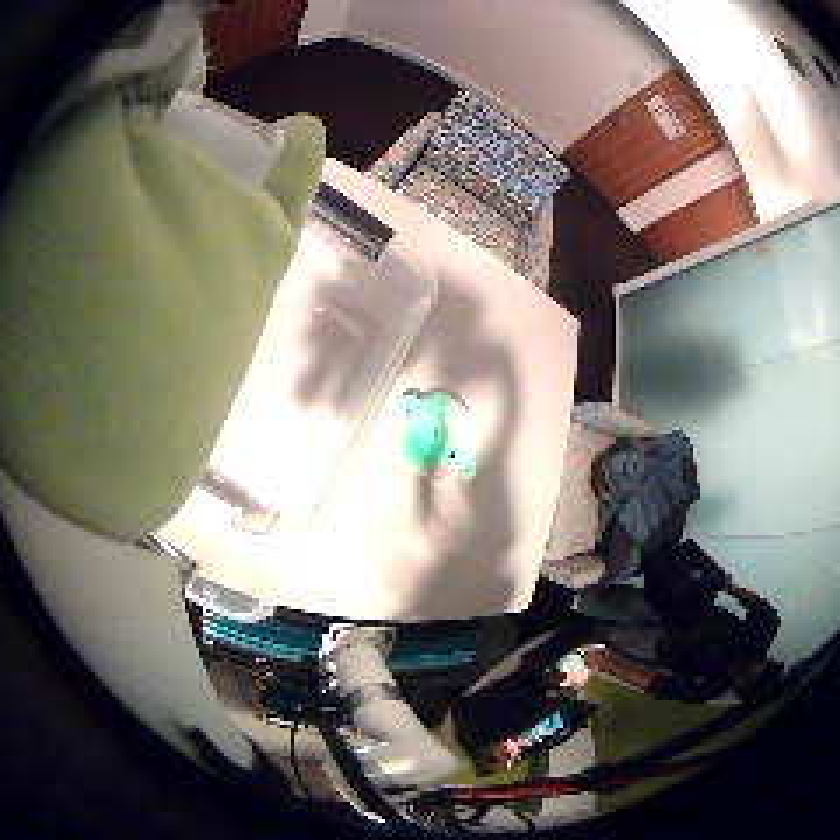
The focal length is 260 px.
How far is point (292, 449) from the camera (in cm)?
32.1
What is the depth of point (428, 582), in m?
0.387
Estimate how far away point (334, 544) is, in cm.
33.5
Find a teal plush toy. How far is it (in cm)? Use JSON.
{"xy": [439, 418], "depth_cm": 38.5}
